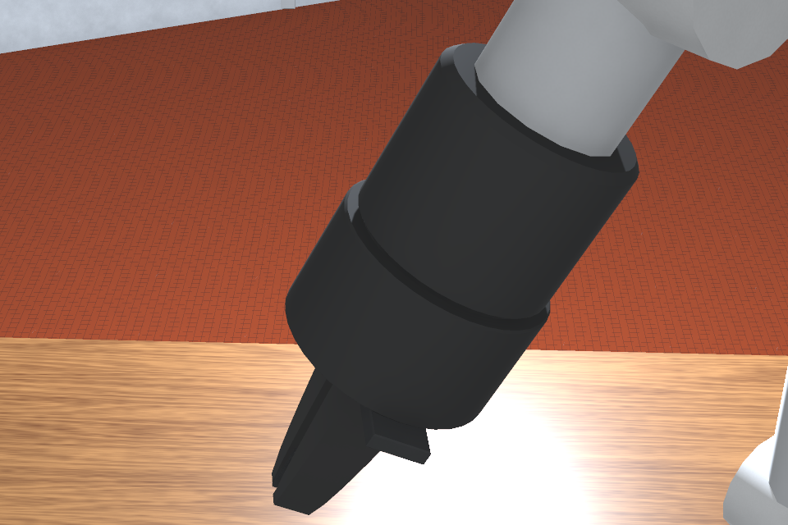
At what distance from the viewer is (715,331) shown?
2.61 m

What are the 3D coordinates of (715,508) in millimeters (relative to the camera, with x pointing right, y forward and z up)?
(251, 1054, -192)

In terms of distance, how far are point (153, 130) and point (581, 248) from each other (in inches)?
115.28

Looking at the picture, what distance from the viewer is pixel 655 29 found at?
0.39 meters

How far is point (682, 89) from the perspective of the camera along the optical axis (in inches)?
138.16

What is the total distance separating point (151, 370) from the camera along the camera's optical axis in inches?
46.85

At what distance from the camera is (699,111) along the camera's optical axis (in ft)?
11.15

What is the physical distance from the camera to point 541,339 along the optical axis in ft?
8.47

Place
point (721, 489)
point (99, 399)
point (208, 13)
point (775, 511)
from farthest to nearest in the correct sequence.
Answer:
point (208, 13)
point (99, 399)
point (721, 489)
point (775, 511)

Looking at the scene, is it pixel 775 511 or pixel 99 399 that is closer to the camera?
pixel 775 511

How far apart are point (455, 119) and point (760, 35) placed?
0.09 metres

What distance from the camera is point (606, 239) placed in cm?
288.4

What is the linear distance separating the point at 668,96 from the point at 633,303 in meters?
0.97

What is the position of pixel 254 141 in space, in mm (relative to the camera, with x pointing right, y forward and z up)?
(-333, 3233, 290)

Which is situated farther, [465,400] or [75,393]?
[75,393]

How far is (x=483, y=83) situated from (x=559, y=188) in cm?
4.1

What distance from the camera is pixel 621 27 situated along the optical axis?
0.39 m

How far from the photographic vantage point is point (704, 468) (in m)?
1.09

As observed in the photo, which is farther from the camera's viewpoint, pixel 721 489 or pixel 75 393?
pixel 75 393

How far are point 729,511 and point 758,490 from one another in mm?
28

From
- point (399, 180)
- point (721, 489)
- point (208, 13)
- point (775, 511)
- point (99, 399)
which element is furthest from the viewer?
point (208, 13)

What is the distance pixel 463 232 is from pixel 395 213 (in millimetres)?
24

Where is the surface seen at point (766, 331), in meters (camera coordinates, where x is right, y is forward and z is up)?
(0.721, 2.612, -0.134)
